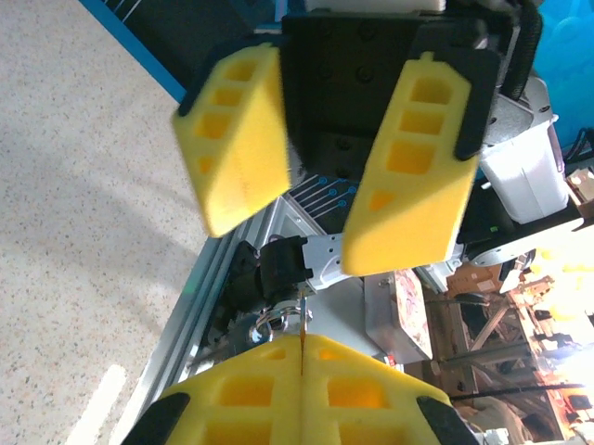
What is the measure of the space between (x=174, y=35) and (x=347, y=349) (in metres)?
0.697

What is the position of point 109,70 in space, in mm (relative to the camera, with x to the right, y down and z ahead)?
(-287, -231, 547)

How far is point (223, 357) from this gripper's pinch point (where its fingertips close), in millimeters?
439

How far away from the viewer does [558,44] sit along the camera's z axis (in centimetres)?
55.7

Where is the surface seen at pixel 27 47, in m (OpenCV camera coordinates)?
(-0.343, -0.222, 0.455)

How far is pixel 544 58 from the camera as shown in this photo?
1.881 feet

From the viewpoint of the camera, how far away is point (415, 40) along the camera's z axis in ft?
0.356

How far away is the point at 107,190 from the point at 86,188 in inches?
0.99

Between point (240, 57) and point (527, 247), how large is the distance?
39.0 centimetres

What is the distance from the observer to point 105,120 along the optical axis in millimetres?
505

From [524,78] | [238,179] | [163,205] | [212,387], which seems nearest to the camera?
[212,387]

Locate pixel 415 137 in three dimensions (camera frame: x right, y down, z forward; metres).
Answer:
(0.030, -0.021, 0.091)

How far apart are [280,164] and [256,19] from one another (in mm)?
558

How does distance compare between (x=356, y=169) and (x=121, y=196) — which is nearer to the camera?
(x=356, y=169)

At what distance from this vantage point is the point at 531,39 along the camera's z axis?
0.187m

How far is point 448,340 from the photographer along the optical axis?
3.379m

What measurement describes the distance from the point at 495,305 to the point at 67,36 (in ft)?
12.429

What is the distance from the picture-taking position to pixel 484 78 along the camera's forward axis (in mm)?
95

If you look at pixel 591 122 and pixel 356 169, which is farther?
pixel 591 122

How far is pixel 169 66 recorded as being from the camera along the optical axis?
2.201 feet

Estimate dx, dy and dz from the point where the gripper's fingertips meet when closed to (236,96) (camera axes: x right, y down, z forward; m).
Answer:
(-0.020, -0.073, 0.020)

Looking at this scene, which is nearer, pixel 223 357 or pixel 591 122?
pixel 223 357

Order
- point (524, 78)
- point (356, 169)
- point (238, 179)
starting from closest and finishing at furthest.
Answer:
point (238, 179), point (356, 169), point (524, 78)

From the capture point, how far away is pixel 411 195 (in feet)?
0.273

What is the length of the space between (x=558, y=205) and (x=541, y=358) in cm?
356.1

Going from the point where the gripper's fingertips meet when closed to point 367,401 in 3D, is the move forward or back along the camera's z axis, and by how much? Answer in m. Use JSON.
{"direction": "back", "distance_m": 0.024}

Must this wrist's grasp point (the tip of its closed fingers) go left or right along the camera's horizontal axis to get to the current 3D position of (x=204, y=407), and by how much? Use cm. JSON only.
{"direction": "left", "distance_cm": 1.7}
